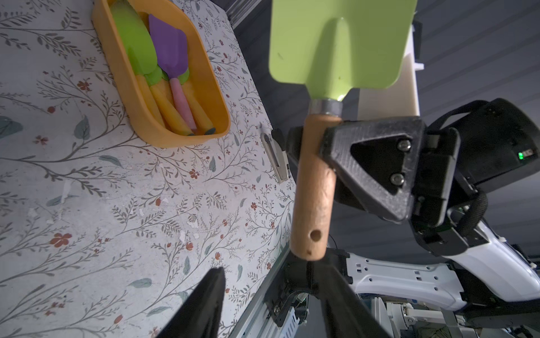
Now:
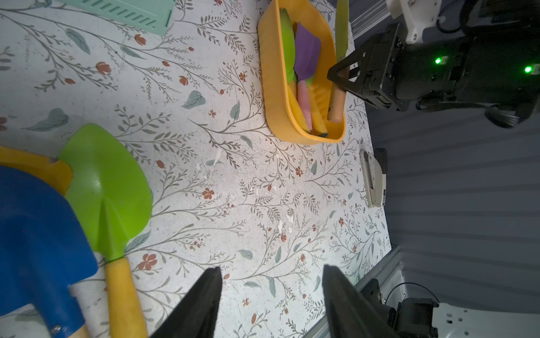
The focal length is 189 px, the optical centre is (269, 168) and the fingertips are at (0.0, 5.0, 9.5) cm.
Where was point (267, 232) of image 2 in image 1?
[166, 249]
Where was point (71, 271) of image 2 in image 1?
out of view
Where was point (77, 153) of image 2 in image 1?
out of view
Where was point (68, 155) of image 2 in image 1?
out of view
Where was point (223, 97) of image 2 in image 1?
[56, 115]
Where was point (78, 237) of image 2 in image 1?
out of view
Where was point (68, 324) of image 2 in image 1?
out of view
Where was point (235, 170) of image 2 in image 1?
[100, 198]
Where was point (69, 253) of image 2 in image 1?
out of view
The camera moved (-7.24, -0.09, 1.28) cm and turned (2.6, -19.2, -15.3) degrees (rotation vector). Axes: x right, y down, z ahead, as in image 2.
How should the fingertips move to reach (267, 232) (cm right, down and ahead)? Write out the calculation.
In image 1: (166, 249)
Lens distortion: small
Corrected for the turn = (166, 249) rotated by (-2.6, 19.2, 15.3) degrees = (220, 229)
Parallax in x = 220 − 267 = -47 px
Pixels from centre = 220 − 269 = -49 px
Depth = (focal length × move right − pixels from centre × move ahead) / parallax = (189 × (-7.24) − (-49) × 1.28) / (-47) = (-1368.36 − (-62.72)) / (-47) = -1305.64 / (-47) = 27.8 cm
Right of the camera ≈ -0.2 cm
Down from the camera ≈ 8.8 cm
From the fingertips = (right, down, depth) − fingertips = (-0.2, 8.8, 27.8) − (0.0, 5.0, 9.5) = (-0.2, 3.8, 18.3) cm
Is that point where the fingertips would close? no
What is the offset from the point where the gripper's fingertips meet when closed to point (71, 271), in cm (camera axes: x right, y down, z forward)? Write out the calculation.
In image 1: out of view, so can't triangulate
Estimated depth ≈ 14.6 cm
Right of the camera ≈ -15.3 cm
Down from the camera ≈ 7.4 cm
From the fingertips = (right, down, depth) − fingertips = (-15.3, 7.4, 14.6) − (0.0, 5.0, 9.5) = (-15.3, 2.4, 5.1) cm
Is that point where the fingertips would close? no
